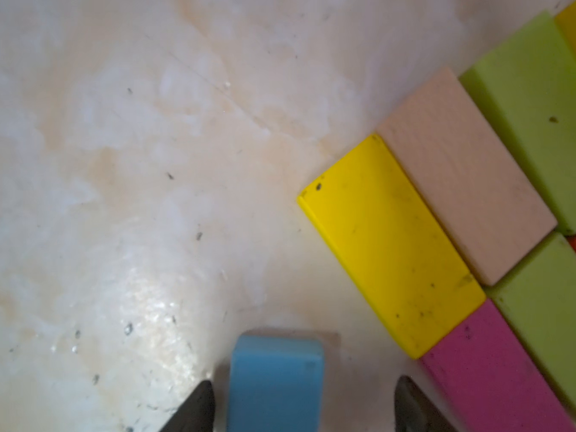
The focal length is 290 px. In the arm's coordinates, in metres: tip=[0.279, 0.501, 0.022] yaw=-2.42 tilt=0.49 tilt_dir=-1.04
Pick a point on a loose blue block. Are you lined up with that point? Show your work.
Loose blue block: at (272, 428)
Where the gripper would land: (299, 402)
Gap right in the image ≈ -0.010 m
Gap up in the image ≈ -0.002 m
Image right, in the arm's axes = (cos(yaw), sin(yaw)) = (cos(-2.42), sin(-2.42)) = (-0.751, -0.661)
Image up, in the arm's axes = (-sin(yaw), cos(yaw)) = (0.661, -0.751)
Move = gap right × image right + gap up × image up = -0.010 × (-0.751, -0.661) + (-0.002) × (0.661, -0.751) = (0.006, 0.008) m
New position = tip + move = (0.279, 0.501) + (0.006, 0.008) = (0.285, 0.509) m
Distance to move = √(0.006² + 0.008²) = 0.010 m
Lined up (within 0.02 m)? 0.010 < 0.02, so yes
